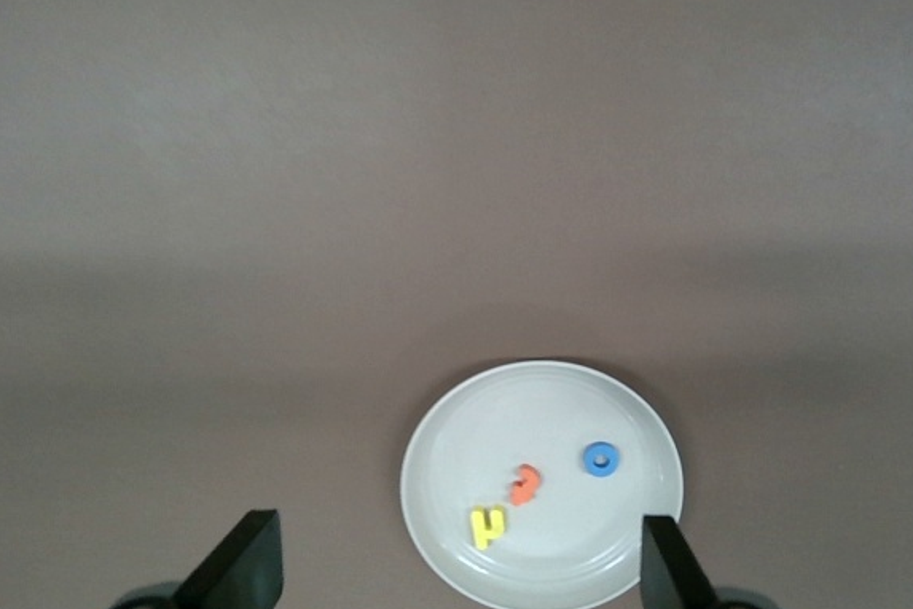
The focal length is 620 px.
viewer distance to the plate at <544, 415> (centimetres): 44.1
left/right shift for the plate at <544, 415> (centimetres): right 4.0
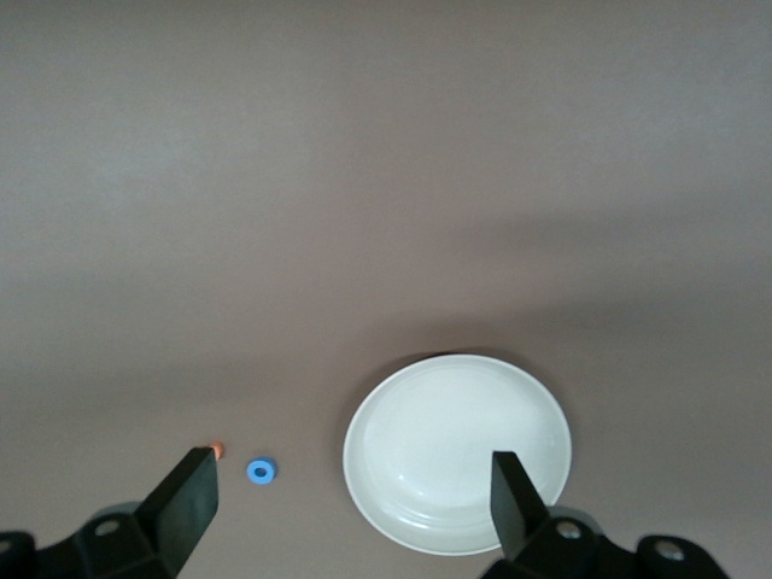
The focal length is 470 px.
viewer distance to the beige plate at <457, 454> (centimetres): 42.6
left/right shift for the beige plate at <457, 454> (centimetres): right 7.6
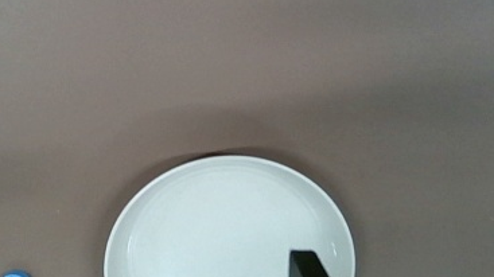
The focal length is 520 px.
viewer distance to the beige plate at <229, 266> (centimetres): 43.1
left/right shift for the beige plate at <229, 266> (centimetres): right 5.9
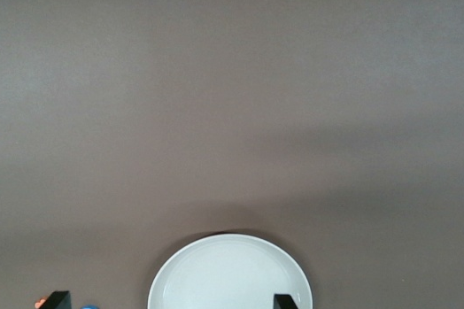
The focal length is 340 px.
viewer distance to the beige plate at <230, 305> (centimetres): 43.1
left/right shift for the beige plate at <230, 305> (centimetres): right 5.4
